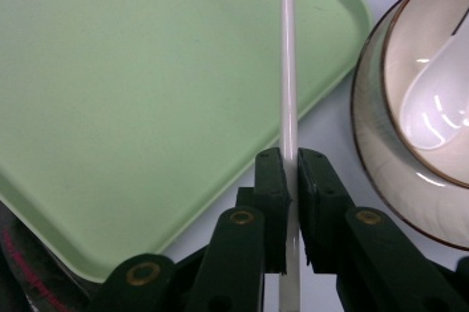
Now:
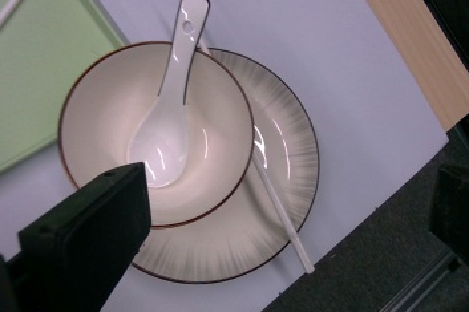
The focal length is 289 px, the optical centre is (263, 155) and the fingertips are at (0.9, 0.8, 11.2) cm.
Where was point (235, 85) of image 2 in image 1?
out of view
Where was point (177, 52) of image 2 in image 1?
out of view
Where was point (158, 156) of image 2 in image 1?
[434, 110]
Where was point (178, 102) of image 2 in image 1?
out of view
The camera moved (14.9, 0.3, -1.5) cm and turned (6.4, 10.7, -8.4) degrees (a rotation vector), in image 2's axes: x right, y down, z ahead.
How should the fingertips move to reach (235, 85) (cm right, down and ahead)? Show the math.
Match in image 1: out of view, so can't triangulate
Estimated depth ≈ 18.7 cm
Right of the camera = (x − centre x) × depth ÷ focal length = (235 − 263) × 18.7 ÷ 289 = -1.8 cm
Down from the camera = (y − centre y) × depth ÷ focal length = (85 − 155) × 18.7 ÷ 289 = -4.5 cm
From the fingertips = (right, down, depth) − fingertips = (-1.8, -4.5, 18.7) − (0.9, 0.8, 11.2) = (-2.7, -5.3, 7.5) cm
Between the fingers? no
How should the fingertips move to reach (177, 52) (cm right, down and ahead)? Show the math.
Match in image 1: out of view, so can't triangulate
Estimated depth ≈ 17.9 cm
Right of the camera = (x − centre x) × depth ÷ focal length = (177 − 263) × 17.9 ÷ 289 = -5.3 cm
Down from the camera = (y − centre y) × depth ÷ focal length = (52 − 155) × 17.9 ÷ 289 = -6.4 cm
From the fingertips = (right, down, depth) − fingertips = (-5.3, -6.4, 17.9) − (0.9, 0.8, 11.2) = (-6.2, -7.2, 6.7) cm
Between the fingers? no
